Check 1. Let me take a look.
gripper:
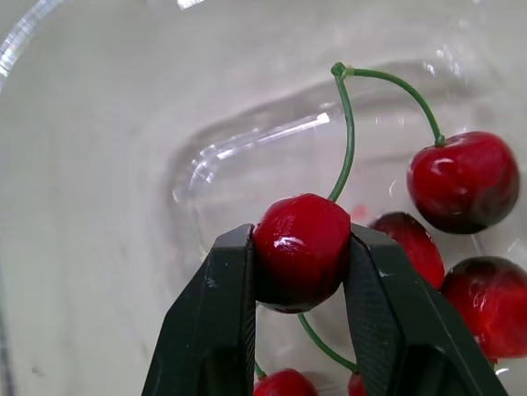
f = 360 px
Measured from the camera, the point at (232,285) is 7.0 centimetres away.
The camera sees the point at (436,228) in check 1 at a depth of 11.5 centimetres.
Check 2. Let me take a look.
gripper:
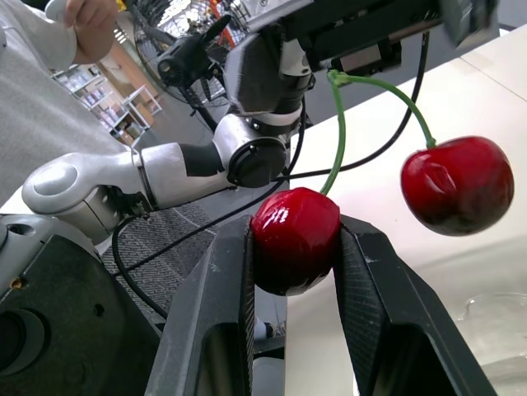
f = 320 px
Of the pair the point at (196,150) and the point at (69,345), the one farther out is the point at (196,150).
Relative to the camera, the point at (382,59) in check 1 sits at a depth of 13.8 centimetres.
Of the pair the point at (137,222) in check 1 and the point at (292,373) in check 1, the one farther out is the point at (137,222) in check 1.
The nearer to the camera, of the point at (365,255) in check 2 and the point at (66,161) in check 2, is the point at (365,255) in check 2.
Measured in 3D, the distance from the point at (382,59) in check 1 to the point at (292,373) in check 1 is 11.9 centimetres.
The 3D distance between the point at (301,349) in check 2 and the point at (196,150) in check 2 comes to 24.6 centimetres.
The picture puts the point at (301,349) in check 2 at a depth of 35.7 centimetres.
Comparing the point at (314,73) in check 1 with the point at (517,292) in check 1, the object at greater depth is the point at (314,73) in check 1.
